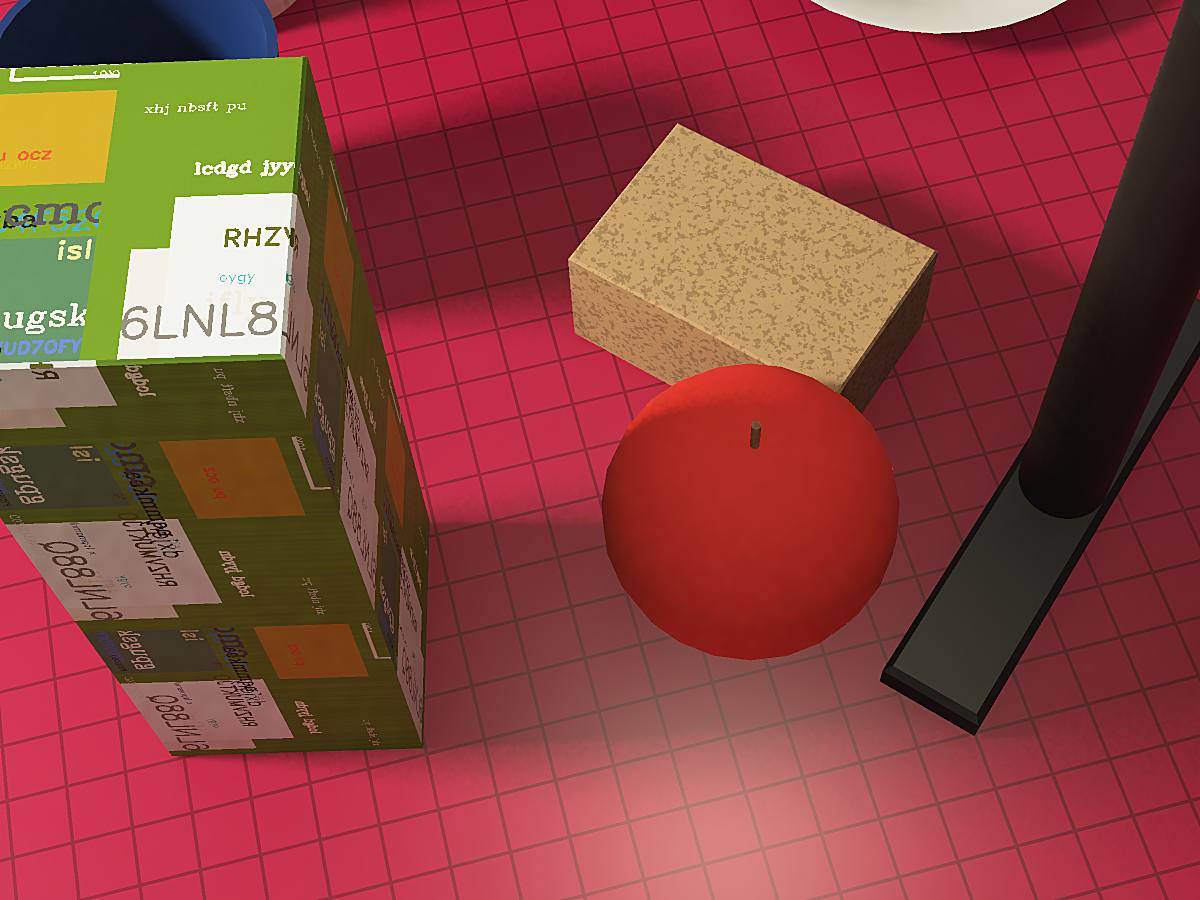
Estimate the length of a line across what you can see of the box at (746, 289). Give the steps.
True size ≈ 9.9 cm
Edges: (601, 218), (895, 363)
Size in pixels = √((895 − 601)² + (363 − 218)²) = 328 px
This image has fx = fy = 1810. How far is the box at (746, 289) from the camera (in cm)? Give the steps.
Distance = focal length × true size / size in pixels = 1810 × 9.9 / 328 = 54.6 cm
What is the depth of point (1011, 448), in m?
0.55
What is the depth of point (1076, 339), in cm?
45.5
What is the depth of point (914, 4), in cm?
62.0
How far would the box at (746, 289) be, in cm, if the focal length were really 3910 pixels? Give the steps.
Distance = focal length × true size / size in pixels = 3910 × 9.9 / 328 = 118.0 cm
